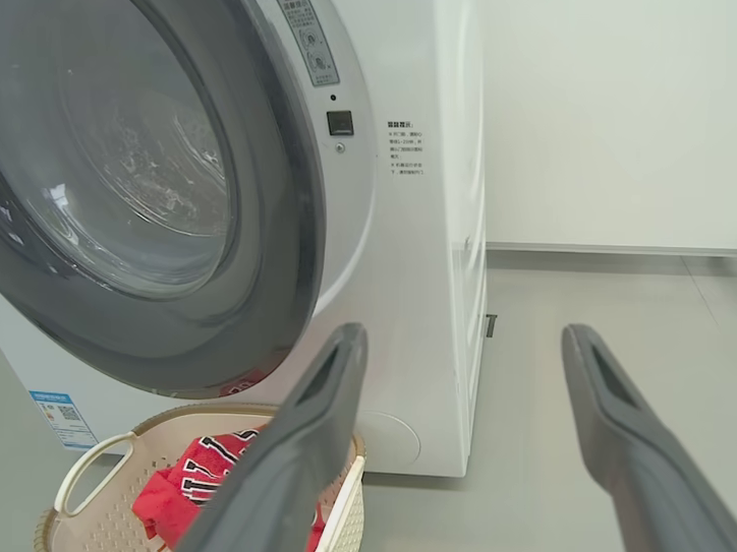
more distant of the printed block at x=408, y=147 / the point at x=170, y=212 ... The point at x=170, y=212
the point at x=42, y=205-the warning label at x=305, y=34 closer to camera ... The warning label at x=305, y=34
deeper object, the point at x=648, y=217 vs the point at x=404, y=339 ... The point at x=648, y=217
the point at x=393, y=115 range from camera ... 42.0 centimeters
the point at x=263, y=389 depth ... 58.4 centimeters
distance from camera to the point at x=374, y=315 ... 50.8 centimeters
